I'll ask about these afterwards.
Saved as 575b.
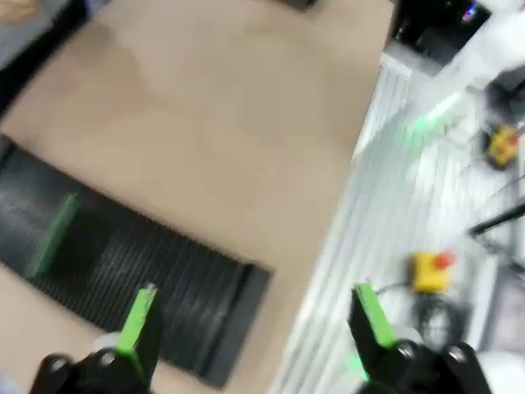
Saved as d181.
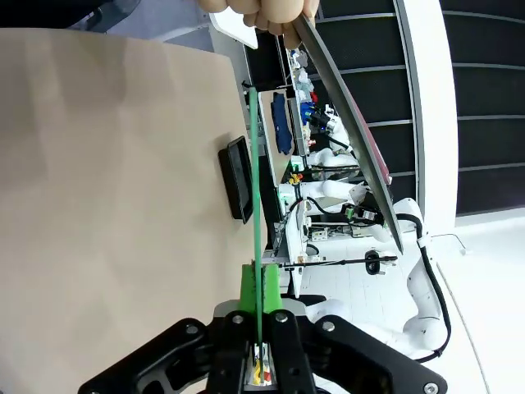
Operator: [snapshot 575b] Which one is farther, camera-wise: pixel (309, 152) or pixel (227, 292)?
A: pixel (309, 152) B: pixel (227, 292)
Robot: A
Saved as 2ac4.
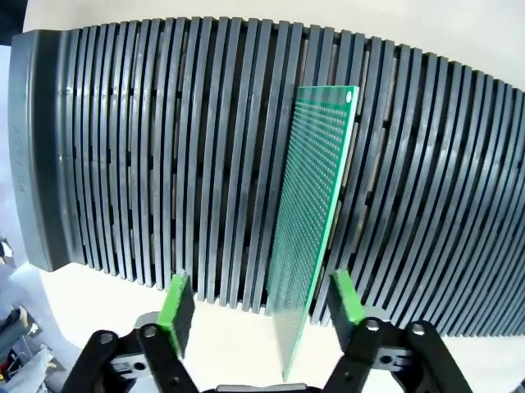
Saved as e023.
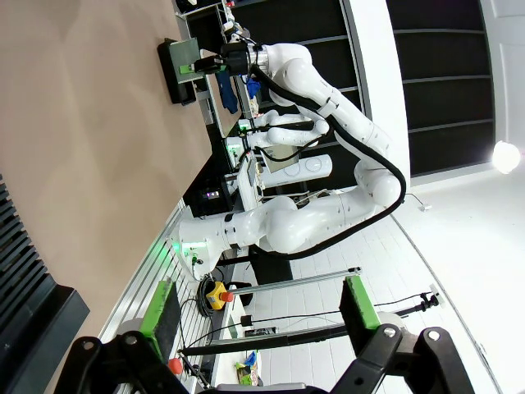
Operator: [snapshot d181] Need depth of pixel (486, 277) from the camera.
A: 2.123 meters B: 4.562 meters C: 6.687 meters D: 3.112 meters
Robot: D
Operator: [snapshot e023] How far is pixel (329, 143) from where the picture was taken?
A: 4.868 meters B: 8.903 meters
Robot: A
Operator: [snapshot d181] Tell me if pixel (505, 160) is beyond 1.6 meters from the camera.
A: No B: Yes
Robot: B
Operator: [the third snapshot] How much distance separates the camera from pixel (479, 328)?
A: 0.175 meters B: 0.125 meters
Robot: A
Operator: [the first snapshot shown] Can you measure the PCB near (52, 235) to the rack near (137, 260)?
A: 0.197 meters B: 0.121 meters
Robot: B
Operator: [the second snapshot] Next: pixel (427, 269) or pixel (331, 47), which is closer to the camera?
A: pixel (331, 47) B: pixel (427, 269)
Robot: B
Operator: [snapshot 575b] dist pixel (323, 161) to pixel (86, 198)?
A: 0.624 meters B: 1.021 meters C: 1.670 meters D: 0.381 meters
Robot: D
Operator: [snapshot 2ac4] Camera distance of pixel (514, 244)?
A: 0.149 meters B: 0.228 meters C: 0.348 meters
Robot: A
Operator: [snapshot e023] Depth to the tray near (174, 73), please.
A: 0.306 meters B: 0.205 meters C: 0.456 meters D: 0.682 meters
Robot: D
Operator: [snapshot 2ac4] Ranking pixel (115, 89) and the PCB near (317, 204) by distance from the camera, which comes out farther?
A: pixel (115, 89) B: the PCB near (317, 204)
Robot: A
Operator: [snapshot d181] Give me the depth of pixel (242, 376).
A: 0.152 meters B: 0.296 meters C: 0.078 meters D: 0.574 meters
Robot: C
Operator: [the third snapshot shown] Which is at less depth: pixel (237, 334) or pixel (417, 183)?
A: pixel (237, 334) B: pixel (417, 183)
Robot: B
